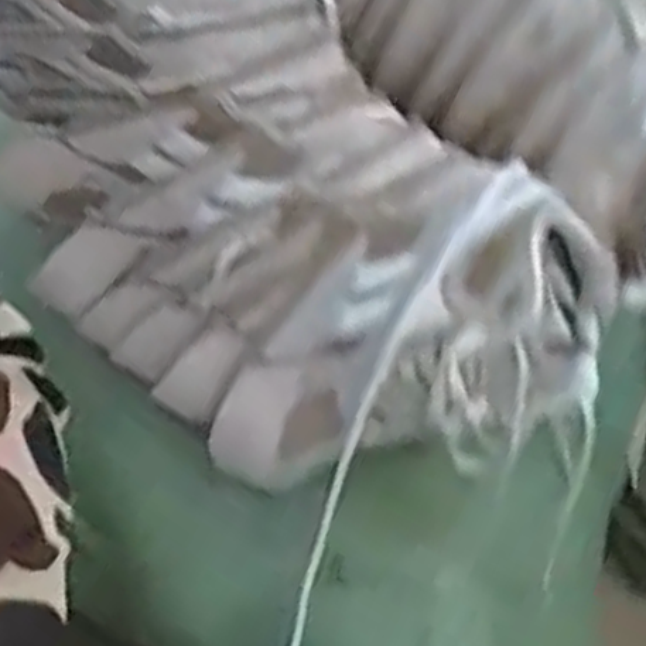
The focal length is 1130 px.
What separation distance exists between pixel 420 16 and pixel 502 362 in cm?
29.1

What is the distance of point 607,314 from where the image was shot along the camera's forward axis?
626 millimetres

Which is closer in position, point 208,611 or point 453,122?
point 208,611

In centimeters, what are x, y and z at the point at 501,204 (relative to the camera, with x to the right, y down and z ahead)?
(9.4, -6.3, 59.1)

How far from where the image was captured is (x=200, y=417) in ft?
2.09

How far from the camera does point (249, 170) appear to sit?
605 millimetres

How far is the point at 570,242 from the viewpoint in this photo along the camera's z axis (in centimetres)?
59.3

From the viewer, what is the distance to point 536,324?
1.904 feet

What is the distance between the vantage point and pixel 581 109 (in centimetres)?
63.6

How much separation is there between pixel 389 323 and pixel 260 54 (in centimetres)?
16.9

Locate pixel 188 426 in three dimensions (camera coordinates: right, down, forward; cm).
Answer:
(-7.6, 5.8, 64.0)

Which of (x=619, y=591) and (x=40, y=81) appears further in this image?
(x=619, y=591)

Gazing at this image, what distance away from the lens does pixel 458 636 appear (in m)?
0.65

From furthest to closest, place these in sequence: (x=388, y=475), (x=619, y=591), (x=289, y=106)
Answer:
1. (x=619, y=591)
2. (x=388, y=475)
3. (x=289, y=106)

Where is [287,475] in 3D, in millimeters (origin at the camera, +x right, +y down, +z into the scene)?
(-19, 82, 616)

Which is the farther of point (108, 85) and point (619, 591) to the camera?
point (619, 591)

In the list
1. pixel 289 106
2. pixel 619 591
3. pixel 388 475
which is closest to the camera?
pixel 289 106

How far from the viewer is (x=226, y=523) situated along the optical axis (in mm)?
629

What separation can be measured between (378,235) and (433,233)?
0.03 meters

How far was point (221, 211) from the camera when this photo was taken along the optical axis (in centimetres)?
60.8

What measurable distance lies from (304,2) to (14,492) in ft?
1.50

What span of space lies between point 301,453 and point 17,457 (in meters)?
0.34

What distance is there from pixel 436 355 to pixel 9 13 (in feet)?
1.04
